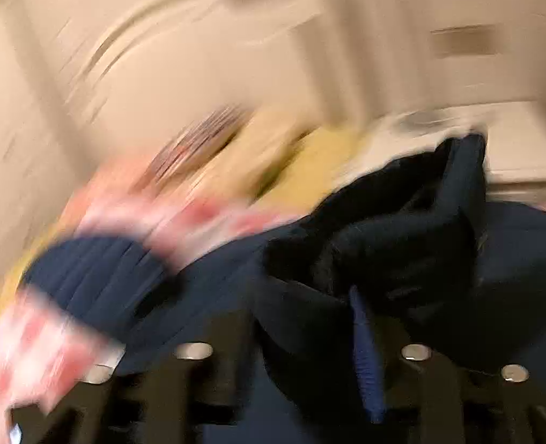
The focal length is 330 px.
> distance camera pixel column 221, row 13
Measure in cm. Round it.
93cm
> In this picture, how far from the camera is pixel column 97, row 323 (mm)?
358mm
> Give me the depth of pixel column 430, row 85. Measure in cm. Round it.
84cm
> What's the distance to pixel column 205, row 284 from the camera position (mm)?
375mm
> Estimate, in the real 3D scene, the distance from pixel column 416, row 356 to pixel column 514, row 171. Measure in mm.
647mm
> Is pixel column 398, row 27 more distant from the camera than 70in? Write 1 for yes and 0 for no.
0
